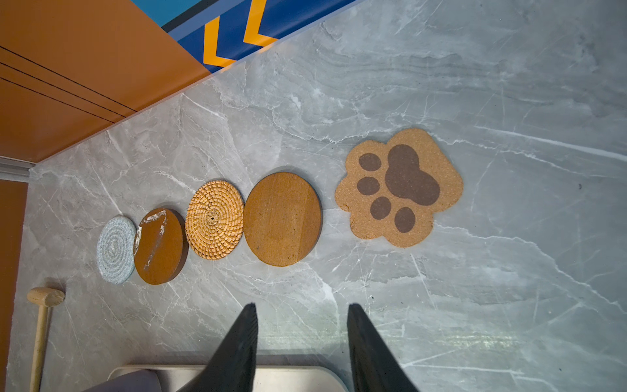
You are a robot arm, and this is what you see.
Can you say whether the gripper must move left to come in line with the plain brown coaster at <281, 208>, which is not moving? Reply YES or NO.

YES

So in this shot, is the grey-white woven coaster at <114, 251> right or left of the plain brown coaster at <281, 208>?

left

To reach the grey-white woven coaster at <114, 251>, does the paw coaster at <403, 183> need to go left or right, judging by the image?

left

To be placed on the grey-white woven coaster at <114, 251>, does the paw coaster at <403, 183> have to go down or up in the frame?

down

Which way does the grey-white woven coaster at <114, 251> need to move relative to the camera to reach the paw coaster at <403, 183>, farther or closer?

closer

